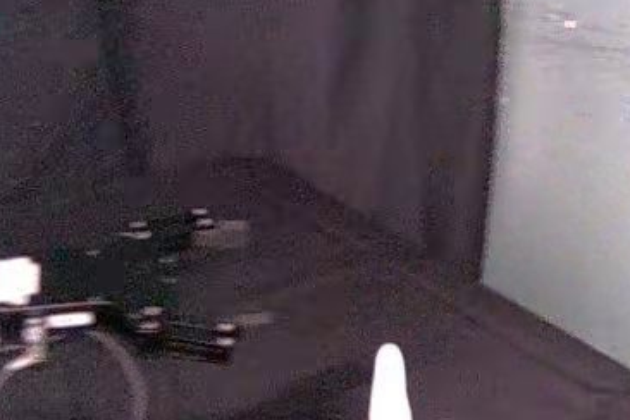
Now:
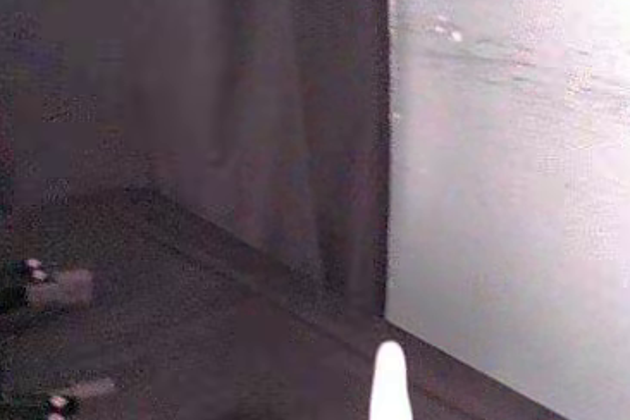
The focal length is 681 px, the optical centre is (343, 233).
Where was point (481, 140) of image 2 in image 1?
[588, 126]
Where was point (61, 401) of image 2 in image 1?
[227, 327]
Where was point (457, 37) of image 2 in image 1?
[569, 25]
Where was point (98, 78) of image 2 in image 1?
[230, 56]
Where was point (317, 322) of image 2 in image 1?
[427, 287]
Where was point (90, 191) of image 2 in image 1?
[215, 160]
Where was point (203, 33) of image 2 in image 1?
[327, 16]
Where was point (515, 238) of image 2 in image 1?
[617, 223]
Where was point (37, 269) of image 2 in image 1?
[203, 217]
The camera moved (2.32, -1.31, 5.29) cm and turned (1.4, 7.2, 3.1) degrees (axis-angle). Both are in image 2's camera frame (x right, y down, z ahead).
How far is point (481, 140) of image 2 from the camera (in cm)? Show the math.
Same point in image 1: (588, 126)
Lens distortion: small
With the camera's turn undone = (588, 126) rotated by (-1.4, -7.2, -3.1) degrees = (489, 136)
Shift in x = 489 − 481 = 8 px, too small to triangulate
Depth ≈ 81.1 cm
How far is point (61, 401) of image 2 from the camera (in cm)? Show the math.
Same point in image 1: (227, 327)
Lens distortion: small
With the camera's turn undone = (227, 327) rotated by (-1.4, -7.2, -3.1) degrees = (142, 356)
Shift in x = 142 − 61 = 81 px
Pixels from centre = 142 − 343 = -201 px
Depth = (focal length × move right − pixels from centre × move ahead) / shift = (681 × 2.32 − (-201) × 5.29) / 81 = (1579.92 − (-1063.29)) / 81 = 2643.21 / 81 = 32.6 cm
